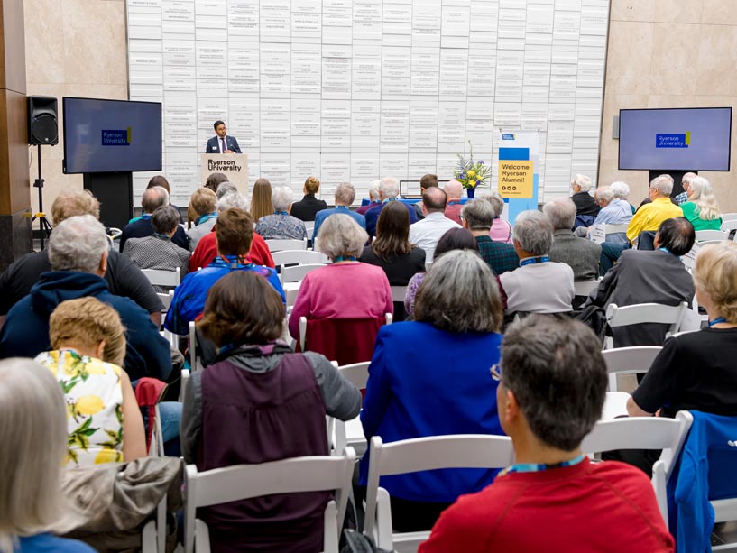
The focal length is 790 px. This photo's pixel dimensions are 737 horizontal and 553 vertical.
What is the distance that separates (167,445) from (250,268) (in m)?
1.29

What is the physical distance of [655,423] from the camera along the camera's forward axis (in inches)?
103

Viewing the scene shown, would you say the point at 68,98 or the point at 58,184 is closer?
the point at 68,98

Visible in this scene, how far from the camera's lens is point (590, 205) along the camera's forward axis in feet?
31.4

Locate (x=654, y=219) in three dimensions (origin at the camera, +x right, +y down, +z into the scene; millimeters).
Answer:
(2734, -543, 7556)

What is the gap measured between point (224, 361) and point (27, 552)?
116 cm

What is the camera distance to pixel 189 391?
2431 millimetres

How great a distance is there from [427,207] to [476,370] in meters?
4.24

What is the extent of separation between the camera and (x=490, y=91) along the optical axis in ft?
44.0

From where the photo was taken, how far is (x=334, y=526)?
2.51m

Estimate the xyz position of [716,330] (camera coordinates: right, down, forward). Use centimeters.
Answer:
(125, 19, 283)

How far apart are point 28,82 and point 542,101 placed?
8.24 m

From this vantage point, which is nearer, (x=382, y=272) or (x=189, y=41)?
(x=382, y=272)

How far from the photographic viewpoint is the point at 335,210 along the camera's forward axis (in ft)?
25.4

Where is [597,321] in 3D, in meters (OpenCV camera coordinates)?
(1.44, 0.28, 4.96)

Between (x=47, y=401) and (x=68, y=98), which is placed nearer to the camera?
(x=47, y=401)

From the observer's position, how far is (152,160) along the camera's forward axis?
1036 cm

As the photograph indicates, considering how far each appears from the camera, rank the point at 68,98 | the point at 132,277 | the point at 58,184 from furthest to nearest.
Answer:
1. the point at 58,184
2. the point at 68,98
3. the point at 132,277

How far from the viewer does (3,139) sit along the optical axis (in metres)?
7.11

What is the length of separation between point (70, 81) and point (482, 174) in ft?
20.6

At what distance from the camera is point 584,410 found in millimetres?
1569

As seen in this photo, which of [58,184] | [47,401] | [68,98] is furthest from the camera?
[58,184]

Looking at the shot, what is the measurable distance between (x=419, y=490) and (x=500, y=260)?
3.08 m
